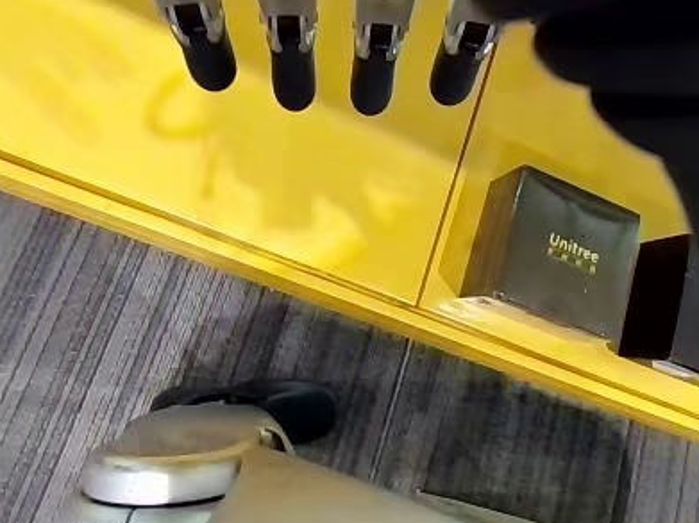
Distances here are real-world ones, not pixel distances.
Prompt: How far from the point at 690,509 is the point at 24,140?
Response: About 32.1 in, straight-line.

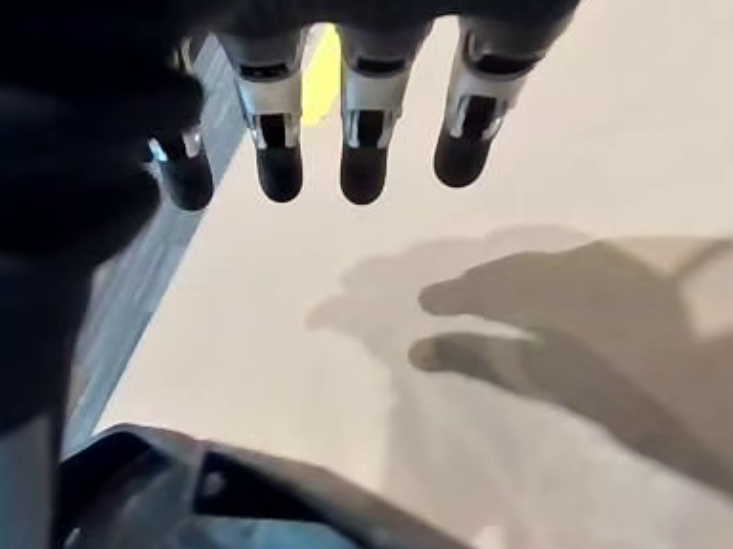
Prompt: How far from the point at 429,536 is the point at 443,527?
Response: About 0.2 in, straight-line.

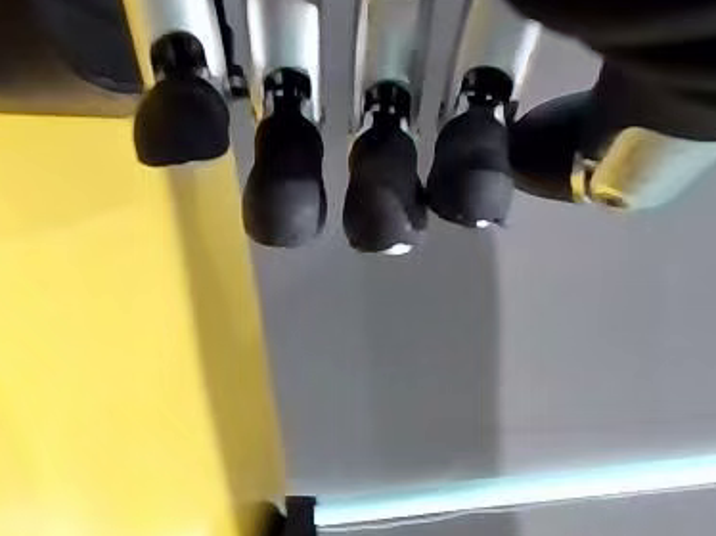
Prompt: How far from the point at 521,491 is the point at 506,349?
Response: About 6.8 in, straight-line.

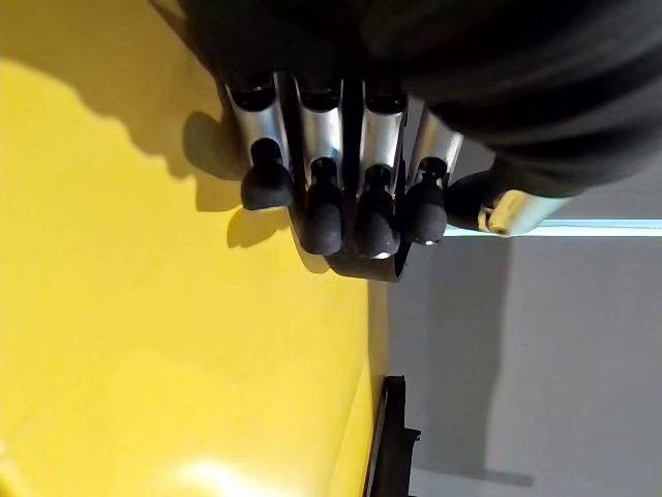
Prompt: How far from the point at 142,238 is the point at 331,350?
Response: About 6.6 in, straight-line.

